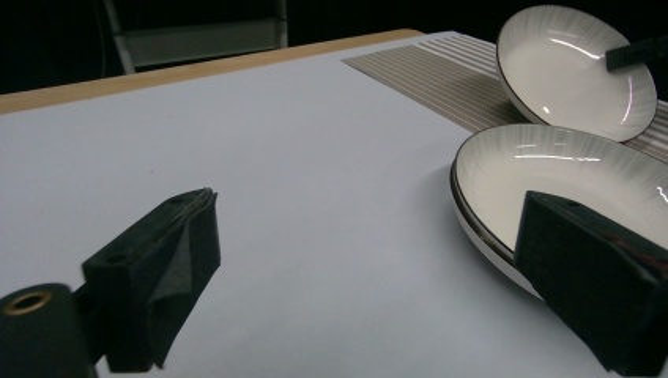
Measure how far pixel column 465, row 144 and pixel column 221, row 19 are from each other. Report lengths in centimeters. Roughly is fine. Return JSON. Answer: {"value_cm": 157}
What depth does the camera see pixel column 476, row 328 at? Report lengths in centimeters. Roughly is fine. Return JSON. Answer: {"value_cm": 18}
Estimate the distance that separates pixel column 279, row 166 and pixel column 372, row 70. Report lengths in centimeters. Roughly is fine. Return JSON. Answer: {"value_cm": 24}
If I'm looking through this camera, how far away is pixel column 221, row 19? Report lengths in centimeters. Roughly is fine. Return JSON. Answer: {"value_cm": 151}
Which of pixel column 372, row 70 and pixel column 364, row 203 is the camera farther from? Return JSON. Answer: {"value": "pixel column 372, row 70"}
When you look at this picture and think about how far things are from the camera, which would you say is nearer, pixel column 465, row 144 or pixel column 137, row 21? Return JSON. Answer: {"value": "pixel column 465, row 144"}
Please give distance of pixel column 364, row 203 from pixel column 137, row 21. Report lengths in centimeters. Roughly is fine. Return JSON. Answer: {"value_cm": 152}
